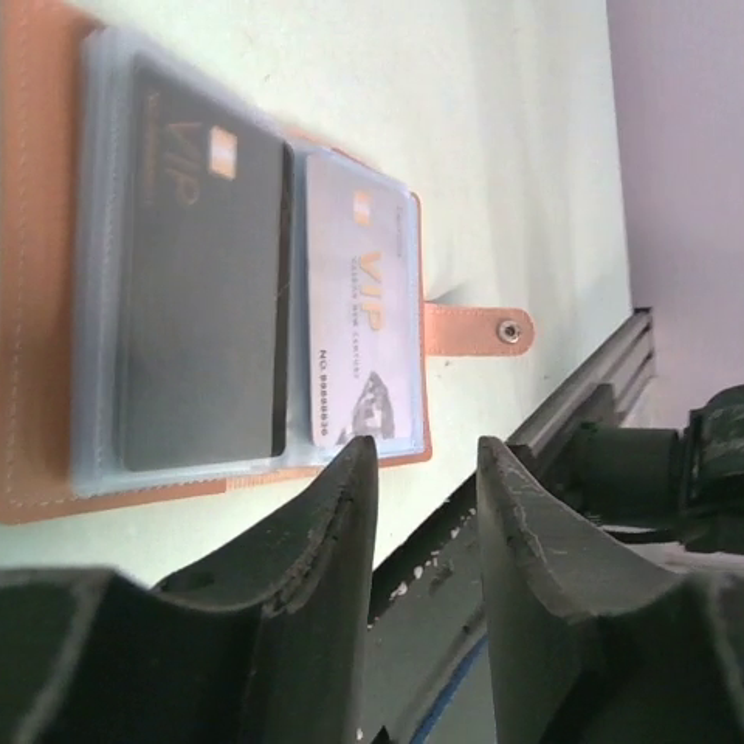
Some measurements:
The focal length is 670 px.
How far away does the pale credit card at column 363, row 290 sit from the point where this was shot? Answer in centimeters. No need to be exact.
21 cm
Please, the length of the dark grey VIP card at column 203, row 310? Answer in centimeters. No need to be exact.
9 cm
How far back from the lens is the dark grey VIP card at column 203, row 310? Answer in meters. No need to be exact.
0.16 m
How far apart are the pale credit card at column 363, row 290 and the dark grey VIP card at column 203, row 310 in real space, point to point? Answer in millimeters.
67 mm
